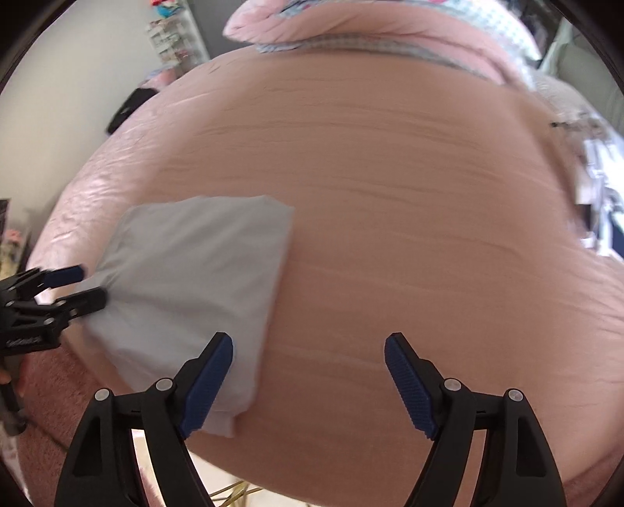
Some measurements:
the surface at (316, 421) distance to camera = 11.8 cm
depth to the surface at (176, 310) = 12.5 cm
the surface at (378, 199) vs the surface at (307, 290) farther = The surface at (378, 199)
